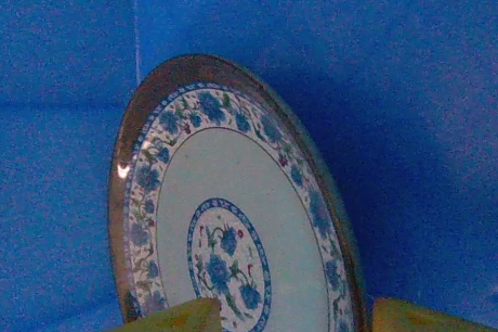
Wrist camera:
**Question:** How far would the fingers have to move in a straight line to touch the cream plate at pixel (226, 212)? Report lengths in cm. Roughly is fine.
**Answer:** 7

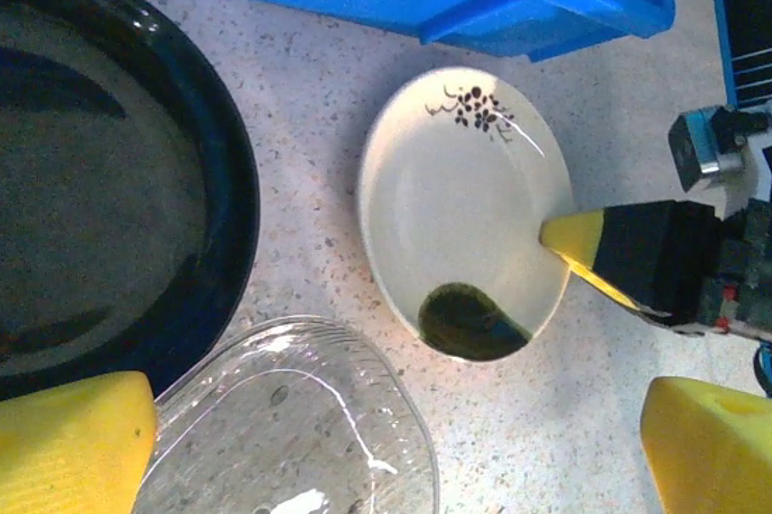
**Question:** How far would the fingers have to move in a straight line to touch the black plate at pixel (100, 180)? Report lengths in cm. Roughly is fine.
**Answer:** 14

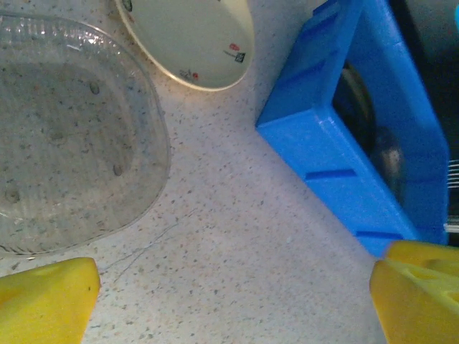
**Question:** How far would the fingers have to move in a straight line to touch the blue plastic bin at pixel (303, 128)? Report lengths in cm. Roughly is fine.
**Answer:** 20

